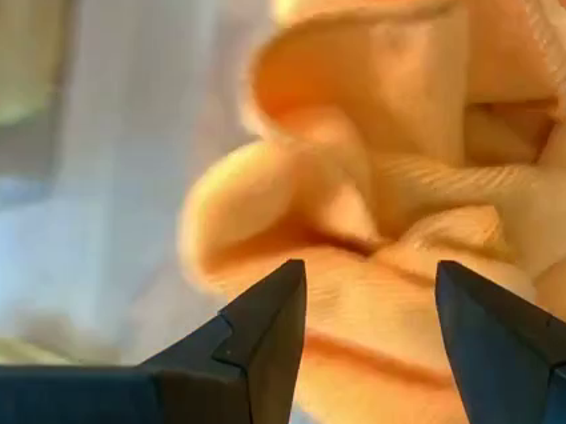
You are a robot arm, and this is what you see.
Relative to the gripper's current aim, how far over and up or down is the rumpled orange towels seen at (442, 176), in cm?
Right: 2.3 cm and up: 1.8 cm.
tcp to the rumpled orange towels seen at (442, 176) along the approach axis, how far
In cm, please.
Approx. 3.4 cm.
